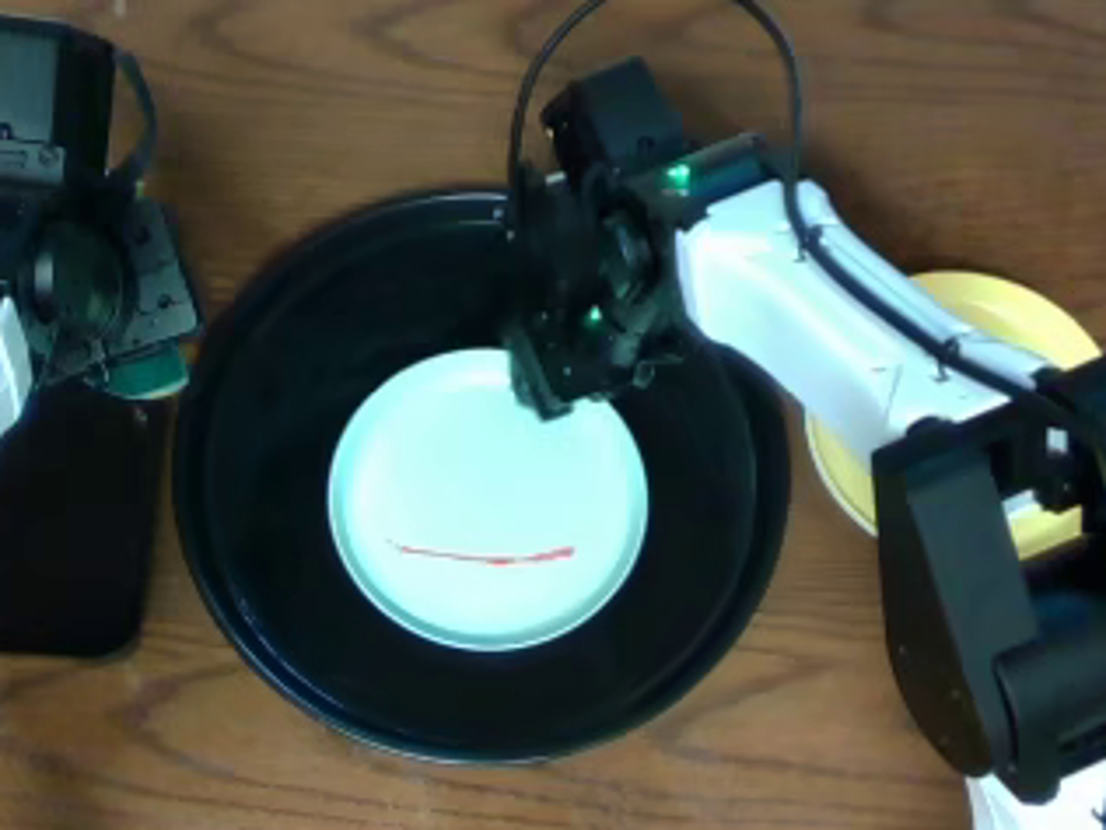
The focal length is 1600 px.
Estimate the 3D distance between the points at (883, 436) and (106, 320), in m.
0.33
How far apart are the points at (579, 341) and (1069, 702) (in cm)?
37.5
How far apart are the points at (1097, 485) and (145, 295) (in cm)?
41.0
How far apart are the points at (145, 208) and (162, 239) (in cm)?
1.7
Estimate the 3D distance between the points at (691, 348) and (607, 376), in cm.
5.3
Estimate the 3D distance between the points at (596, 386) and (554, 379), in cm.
2.4
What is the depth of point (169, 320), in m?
0.73
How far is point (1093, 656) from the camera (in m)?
0.53
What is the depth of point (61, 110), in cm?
62.5
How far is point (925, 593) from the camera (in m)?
0.53
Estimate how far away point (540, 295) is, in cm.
86.2
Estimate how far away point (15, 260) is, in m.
0.54
